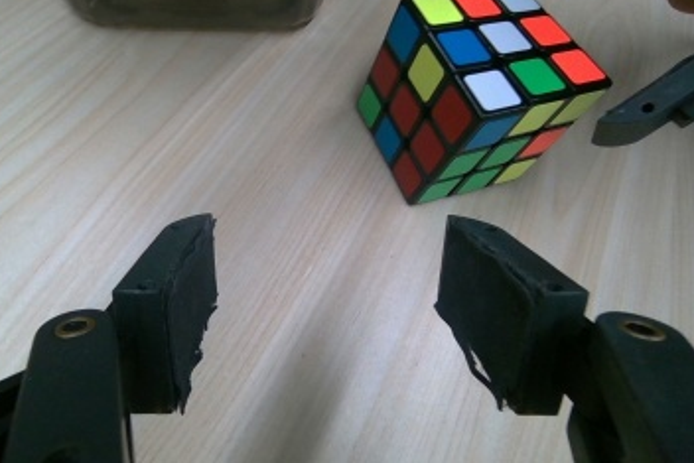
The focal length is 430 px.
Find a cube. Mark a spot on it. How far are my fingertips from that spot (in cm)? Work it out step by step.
Where the fingertips would meet: pixel (330, 255), depth ~ 11.4 cm
Cube: pixel (476, 91), depth ~ 13.2 cm
Ahead = object depth - fingertip depth = 13.2 - 11.4 = 1.8 cm
Right of the fingertips ~ 4.7 cm
Down from the fingertips ~ -5.0 cm
Total distance = sqrt(ahead**2 + right**2 + down**2) = sqrt(1.8**2 + 4.7**2 + (-5.0)**2) = 7.1 cm
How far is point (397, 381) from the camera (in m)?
0.144
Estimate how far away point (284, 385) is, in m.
0.138
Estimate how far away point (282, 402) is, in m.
0.136
